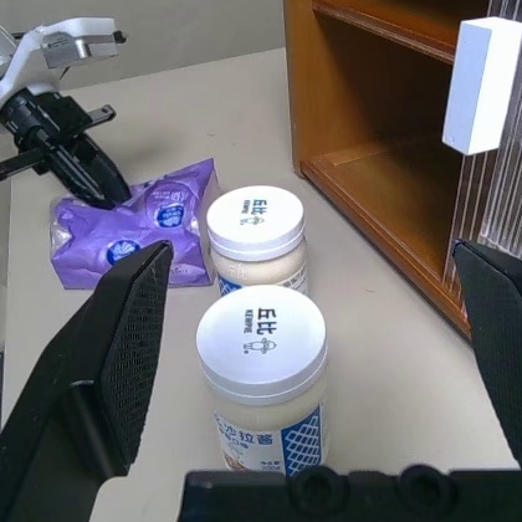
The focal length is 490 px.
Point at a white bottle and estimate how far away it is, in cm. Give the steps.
Position in the image: (260, 338)
Edges: (207, 381), (326, 380)
Size in the image = sqrt((326 - 207)**2 + (381 - 380)**2) = 119 px
Physical size ~ 4.8 cm
Distance from the camera = focal length * physical size / size in the image = 490 * 4.8 / 119 = 19.8 cm
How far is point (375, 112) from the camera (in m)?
0.446
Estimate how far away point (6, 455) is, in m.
0.060
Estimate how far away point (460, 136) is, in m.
0.227
